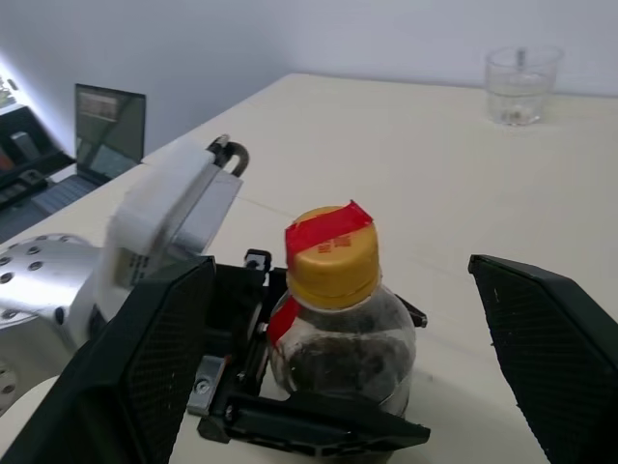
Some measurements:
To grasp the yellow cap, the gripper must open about 30 mm.
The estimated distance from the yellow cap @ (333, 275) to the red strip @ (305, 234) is 17 mm.
